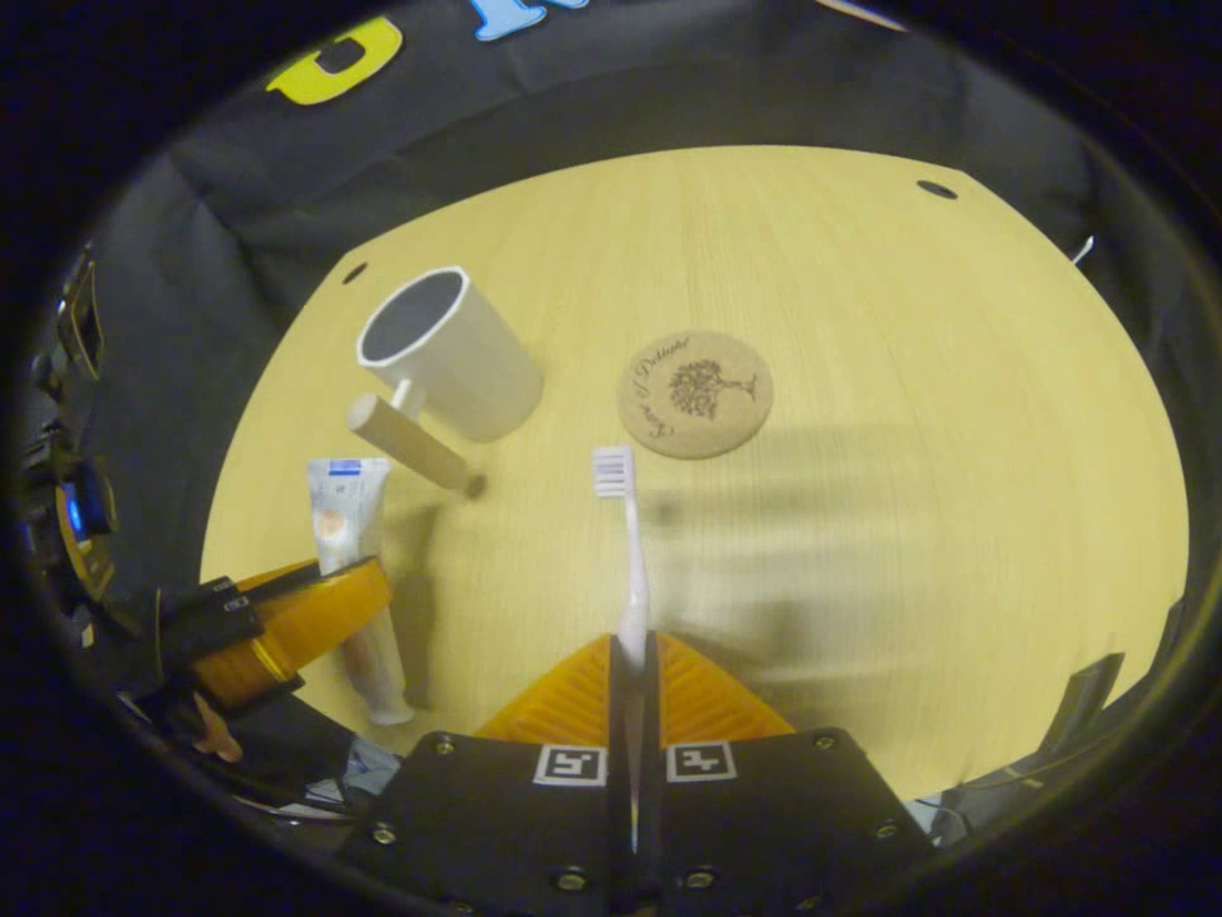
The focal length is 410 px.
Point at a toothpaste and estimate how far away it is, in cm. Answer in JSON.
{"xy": [344, 479], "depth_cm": 16.0}
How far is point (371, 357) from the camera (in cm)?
18.5
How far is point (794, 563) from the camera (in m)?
0.185
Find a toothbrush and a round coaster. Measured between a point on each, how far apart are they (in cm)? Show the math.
Toothbrush: pixel (610, 460), depth ≈ 16.3 cm
Round coaster: pixel (695, 386), depth ≈ 23.6 cm
Gap across the image ≈ 7.0 cm
Depth gap = 23.6 − 16.3 = 7.3 cm
Distance = √(gap across the image² + depth gap²) = √(7.0² + 7.3²) = 10.1 cm
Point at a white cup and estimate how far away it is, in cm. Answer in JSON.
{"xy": [441, 348], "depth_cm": 17.4}
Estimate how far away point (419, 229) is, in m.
0.483
